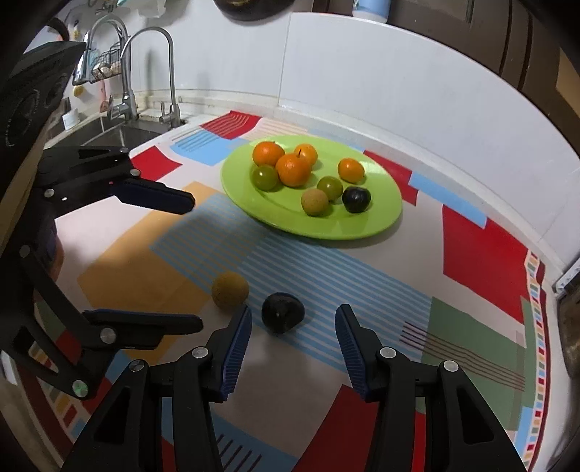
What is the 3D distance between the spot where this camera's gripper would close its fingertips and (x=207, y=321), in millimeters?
65

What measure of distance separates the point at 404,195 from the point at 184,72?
0.589 metres

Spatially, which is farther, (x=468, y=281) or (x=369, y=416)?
(x=468, y=281)

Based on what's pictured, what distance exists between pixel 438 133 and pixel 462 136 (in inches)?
1.61

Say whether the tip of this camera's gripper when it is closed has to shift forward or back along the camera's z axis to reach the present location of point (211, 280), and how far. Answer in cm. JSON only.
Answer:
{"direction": "forward", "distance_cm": 3.6}

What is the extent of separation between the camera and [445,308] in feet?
0.569

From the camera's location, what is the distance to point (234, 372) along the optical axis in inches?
3.11

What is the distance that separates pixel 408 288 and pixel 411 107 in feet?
0.904

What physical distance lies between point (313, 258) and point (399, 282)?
0.274 feet

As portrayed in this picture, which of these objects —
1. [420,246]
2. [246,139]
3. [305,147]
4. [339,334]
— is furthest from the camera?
[246,139]

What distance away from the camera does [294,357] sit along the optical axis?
0.137 metres

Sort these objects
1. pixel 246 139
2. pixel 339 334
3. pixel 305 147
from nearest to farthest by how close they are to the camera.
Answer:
1. pixel 339 334
2. pixel 305 147
3. pixel 246 139

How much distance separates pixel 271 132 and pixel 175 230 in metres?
0.260

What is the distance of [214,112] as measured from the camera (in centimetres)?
42.2

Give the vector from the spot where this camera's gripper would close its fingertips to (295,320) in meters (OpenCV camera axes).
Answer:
(0.000, 0.008, 0.008)

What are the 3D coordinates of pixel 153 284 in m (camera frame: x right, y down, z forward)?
(-0.113, 0.028, 0.154)

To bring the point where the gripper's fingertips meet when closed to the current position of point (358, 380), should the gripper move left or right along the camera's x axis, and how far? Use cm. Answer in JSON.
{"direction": "right", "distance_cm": 2.4}

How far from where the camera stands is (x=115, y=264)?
15.7 cm

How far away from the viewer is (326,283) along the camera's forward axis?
0.178 metres

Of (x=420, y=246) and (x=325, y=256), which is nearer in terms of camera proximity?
(x=325, y=256)

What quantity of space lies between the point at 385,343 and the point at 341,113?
1.152ft

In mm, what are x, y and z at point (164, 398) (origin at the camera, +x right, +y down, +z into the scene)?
(-84, 96, 103)

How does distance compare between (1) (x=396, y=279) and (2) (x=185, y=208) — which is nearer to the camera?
(2) (x=185, y=208)

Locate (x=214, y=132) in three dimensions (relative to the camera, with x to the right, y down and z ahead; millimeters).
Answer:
(-141, -208, 341)

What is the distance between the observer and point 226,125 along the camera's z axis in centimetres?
36.2

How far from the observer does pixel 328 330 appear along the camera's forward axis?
152 millimetres

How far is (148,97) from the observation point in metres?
0.482
